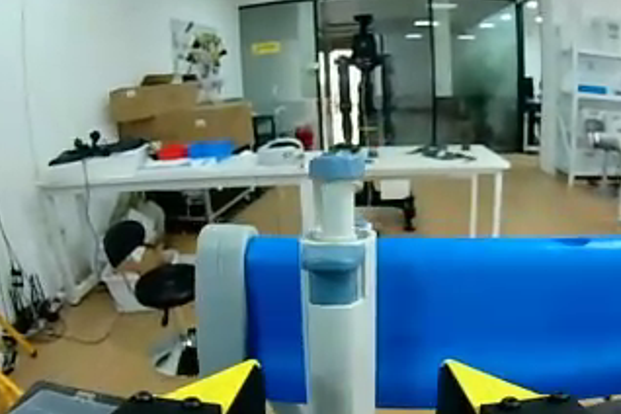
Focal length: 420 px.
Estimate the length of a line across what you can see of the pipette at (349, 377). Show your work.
Physical span ≈ 2.2 cm
Edges: (307, 378), (374, 377)
Apparent span = √((374 - 307)² + (378 - 377)²) = 67 px
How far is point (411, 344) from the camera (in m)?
0.152
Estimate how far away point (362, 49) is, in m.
2.834
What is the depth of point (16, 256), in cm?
182.2
